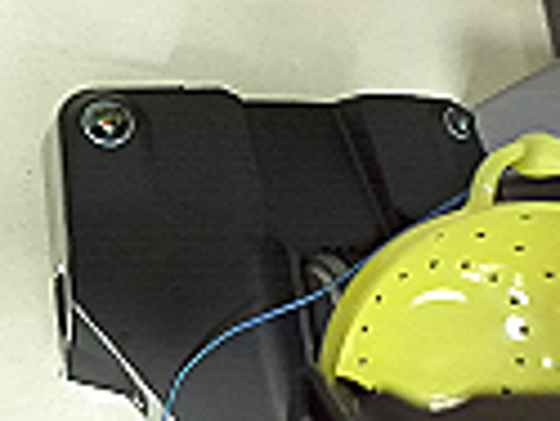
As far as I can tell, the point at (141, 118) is 460 millimetres from the camera.
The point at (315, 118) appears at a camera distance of 620 millimetres.
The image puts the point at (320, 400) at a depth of 120 millimetres.
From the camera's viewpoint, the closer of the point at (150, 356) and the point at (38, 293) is the point at (150, 356).
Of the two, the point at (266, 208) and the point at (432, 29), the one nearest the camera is the point at (266, 208).
